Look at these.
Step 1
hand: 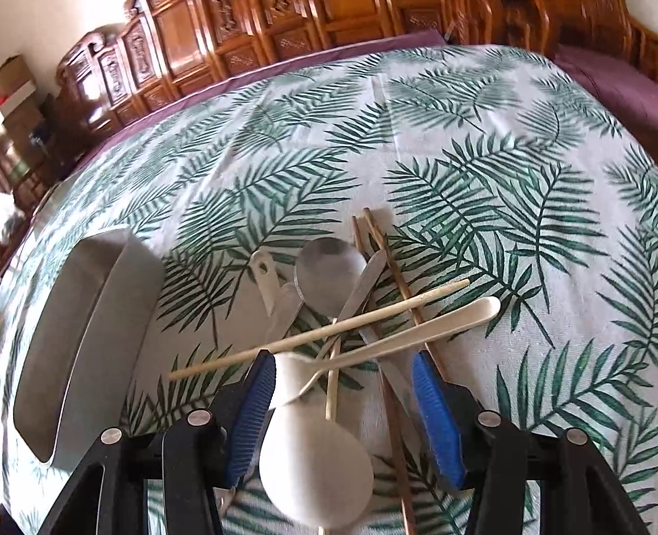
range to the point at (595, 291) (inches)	6
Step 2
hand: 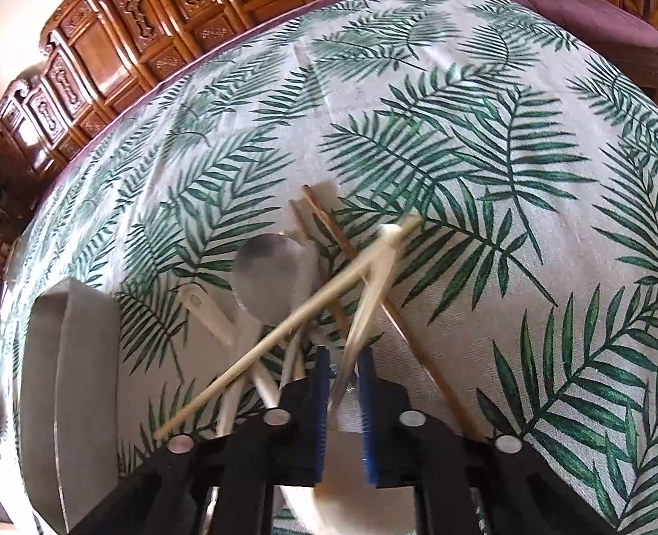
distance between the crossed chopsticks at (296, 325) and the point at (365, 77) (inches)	9
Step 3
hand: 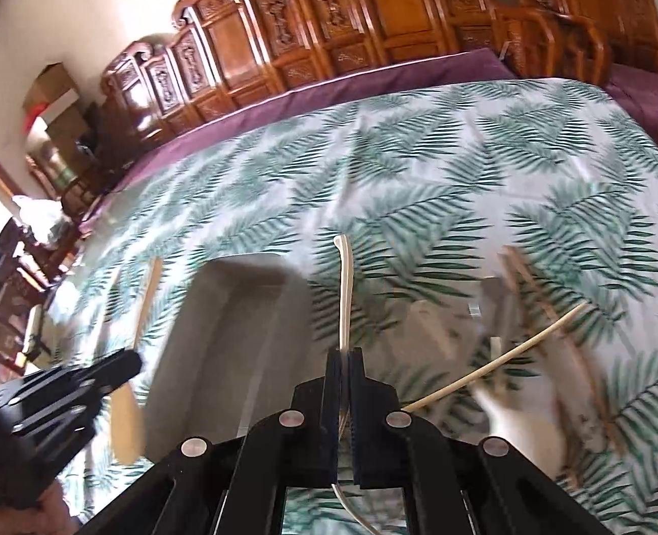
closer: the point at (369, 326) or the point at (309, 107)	point at (369, 326)
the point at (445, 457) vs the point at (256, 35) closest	point at (445, 457)
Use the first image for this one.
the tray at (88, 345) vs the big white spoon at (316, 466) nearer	big white spoon
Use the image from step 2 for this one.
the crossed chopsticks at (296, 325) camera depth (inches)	6
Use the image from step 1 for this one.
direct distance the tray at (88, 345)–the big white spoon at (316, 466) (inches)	7
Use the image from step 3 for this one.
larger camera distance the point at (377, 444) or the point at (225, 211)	point at (225, 211)
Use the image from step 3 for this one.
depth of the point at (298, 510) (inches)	7
